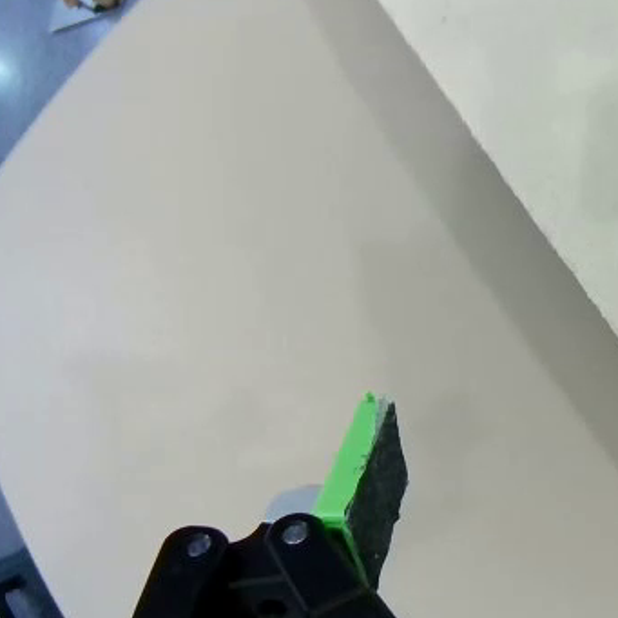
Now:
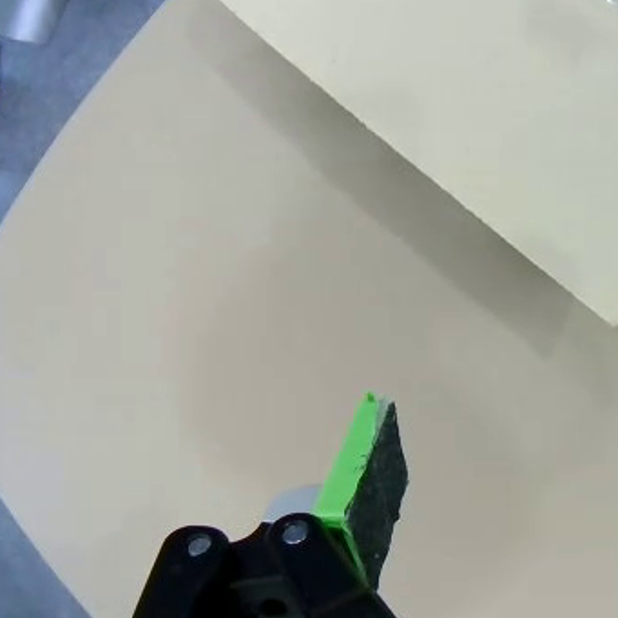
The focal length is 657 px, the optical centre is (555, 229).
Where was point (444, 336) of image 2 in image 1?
[516, 445]
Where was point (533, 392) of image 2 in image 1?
[615, 551]
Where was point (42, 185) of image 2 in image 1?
[76, 93]
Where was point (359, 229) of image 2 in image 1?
[435, 262]
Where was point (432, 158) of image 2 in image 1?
[553, 209]
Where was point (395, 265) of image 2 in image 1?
[473, 328]
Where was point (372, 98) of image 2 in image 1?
[483, 90]
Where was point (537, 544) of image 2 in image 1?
out of view
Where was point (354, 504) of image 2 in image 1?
on the gripper
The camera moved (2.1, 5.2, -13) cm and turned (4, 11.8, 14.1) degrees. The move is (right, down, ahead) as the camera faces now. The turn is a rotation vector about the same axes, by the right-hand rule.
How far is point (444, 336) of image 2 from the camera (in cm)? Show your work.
Same point in image 1: (516, 445)
Lens distortion: too large to triangulate
Depth ~ 37.8 cm
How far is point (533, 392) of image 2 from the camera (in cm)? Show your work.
Same point in image 1: (615, 551)
Lens distortion: too large to triangulate
Depth ~ 37.2 cm
